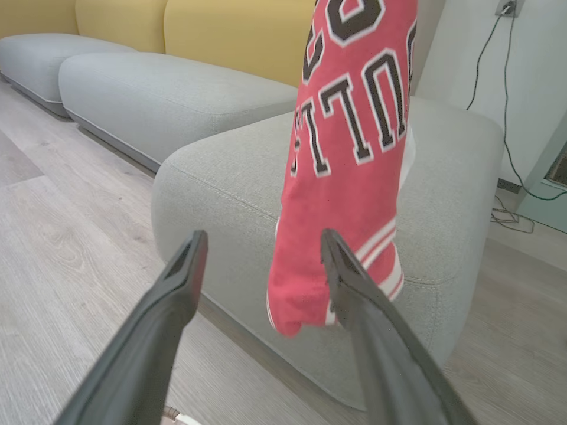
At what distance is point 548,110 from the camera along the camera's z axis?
1120 mm

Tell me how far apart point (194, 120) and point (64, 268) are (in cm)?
52.5

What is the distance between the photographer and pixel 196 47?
150.7cm

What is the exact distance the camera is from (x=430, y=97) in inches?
52.89

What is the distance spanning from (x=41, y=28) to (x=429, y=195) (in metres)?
2.971

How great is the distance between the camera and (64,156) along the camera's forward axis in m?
1.204

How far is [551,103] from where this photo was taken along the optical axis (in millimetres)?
1105

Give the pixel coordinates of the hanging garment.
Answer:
(349, 153)

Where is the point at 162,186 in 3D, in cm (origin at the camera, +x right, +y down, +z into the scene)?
(-23.2, -5.1, 54.2)

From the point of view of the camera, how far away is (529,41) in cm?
106.6

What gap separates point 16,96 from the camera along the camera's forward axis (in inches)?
71.29

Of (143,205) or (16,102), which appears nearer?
(143,205)

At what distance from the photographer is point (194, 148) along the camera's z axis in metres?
0.570

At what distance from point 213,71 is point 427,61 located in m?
0.959

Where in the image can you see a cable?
(510,215)

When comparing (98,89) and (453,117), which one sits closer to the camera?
(453,117)

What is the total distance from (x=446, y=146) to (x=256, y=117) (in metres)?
0.526

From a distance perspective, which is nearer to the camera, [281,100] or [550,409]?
[550,409]

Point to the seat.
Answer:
(225, 171)

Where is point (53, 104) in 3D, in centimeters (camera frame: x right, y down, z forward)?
(-125.6, -58.8, 146.8)
